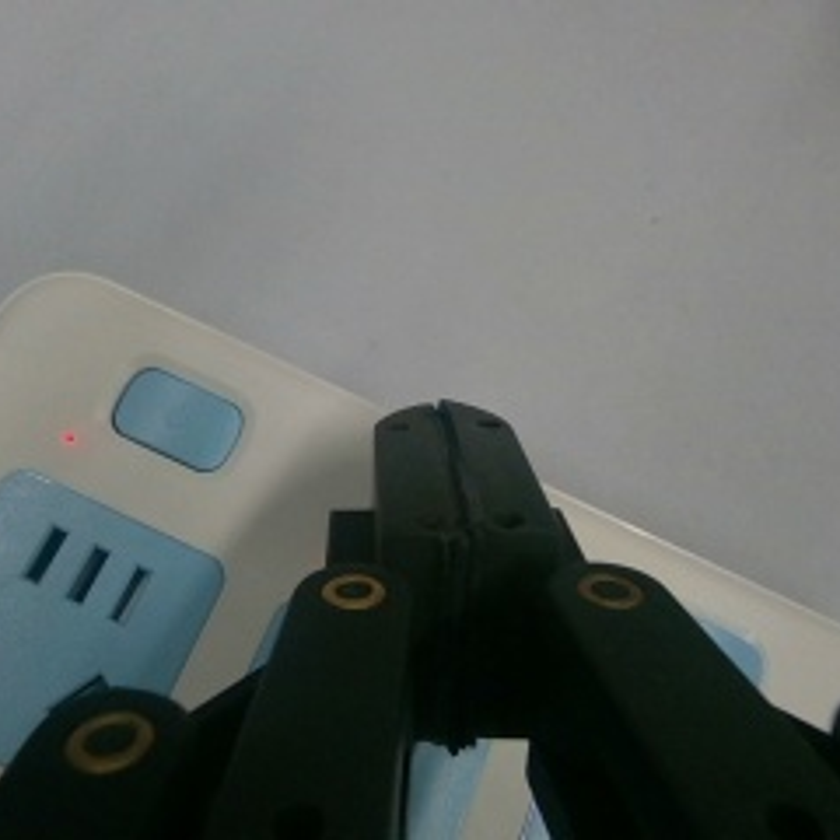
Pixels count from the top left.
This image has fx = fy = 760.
<question>The small blue oblong button seen at x=173, y=414 length, in cm?</question>
<answer>1.8 cm.</answer>
<question>how wide would u say the small blue oblong button seen at x=173, y=414 is
Measure in cm.</question>
<answer>1.2 cm.</answer>
<question>From this vantage point, how far off is the small blue oblong button seen at x=173, y=414?
(a) 11.4 cm
(b) 3.7 cm
(c) 6.5 cm
(d) 2.1 cm</question>
<answer>(a) 11.4 cm</answer>
